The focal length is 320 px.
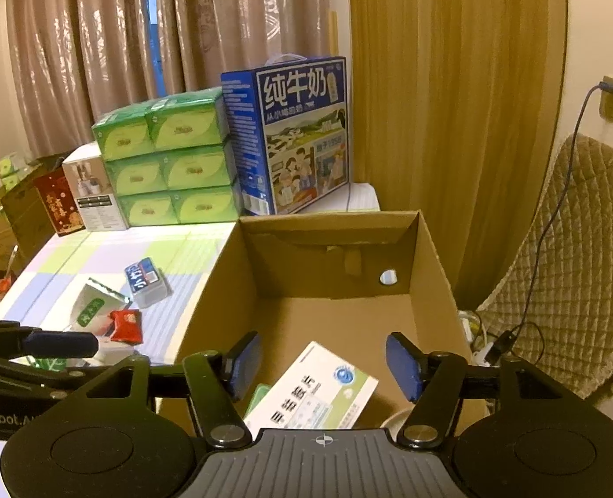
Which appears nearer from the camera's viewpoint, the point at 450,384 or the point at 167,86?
the point at 450,384

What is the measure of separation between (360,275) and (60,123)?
6.190ft

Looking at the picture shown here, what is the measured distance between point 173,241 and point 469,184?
0.64 m

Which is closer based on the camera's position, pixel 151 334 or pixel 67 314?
pixel 151 334

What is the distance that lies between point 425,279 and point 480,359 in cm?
40.3

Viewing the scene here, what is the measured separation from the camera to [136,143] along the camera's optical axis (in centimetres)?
51.3

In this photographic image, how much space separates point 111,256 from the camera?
0.56 meters

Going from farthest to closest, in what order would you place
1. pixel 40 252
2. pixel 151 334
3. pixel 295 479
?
1. pixel 40 252
2. pixel 151 334
3. pixel 295 479

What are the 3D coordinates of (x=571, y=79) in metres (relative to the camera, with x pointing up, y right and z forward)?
(0.386, 0.577, 0.480)

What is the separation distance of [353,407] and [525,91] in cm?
70.8

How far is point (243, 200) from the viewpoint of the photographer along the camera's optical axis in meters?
0.61

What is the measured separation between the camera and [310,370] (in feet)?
0.85

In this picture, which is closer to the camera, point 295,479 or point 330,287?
point 295,479

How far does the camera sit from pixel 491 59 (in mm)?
510

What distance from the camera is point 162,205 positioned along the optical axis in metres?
0.59

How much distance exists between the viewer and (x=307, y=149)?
56.9cm

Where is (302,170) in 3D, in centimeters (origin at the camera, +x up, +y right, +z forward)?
(14.1, -0.8, 58.3)

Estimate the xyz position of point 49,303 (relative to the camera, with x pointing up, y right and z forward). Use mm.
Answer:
(-93, -477, 465)

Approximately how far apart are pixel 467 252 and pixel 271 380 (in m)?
0.67

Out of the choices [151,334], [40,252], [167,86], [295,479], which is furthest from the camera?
[167,86]

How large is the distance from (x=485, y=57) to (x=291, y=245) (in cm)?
55.0

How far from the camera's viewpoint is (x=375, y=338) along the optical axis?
37.0 cm

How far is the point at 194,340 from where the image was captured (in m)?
0.25
